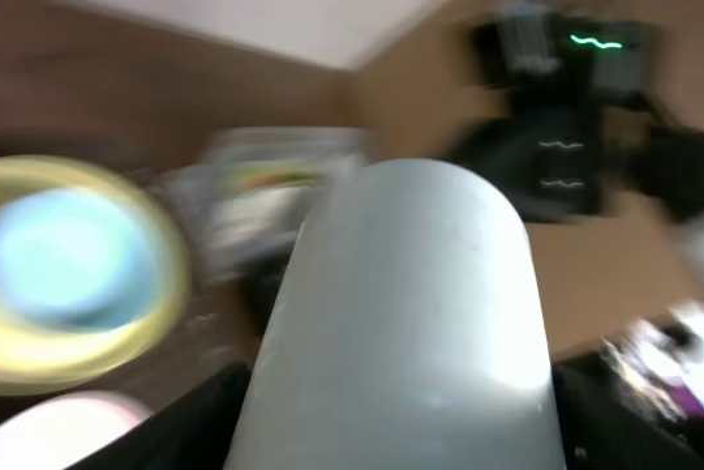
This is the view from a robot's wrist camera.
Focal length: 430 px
> In this picture, how far from the camera is the yellow plate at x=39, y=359?
31.3 centimeters.
> Need to know: does aligning with the yellow plate require a leftward move of the jaws? Yes or no?
Yes.
